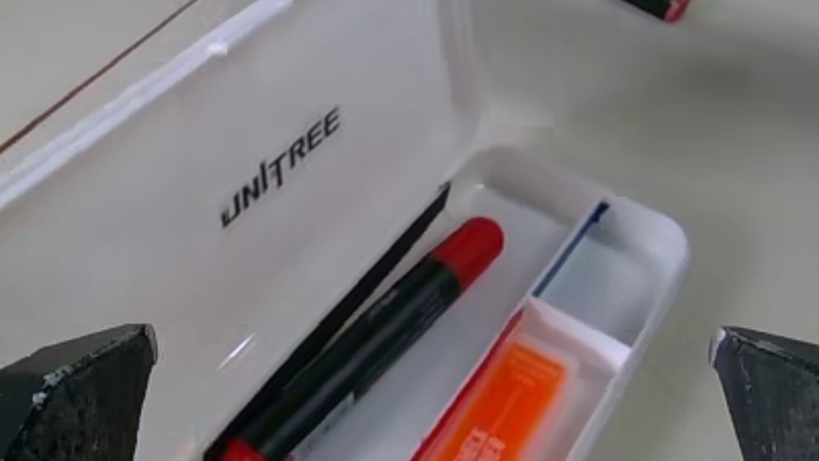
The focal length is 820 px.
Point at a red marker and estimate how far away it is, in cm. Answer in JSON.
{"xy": [273, 443], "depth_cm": 22.3}
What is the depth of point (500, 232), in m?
0.282
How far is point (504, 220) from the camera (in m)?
0.300
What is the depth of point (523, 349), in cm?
25.1
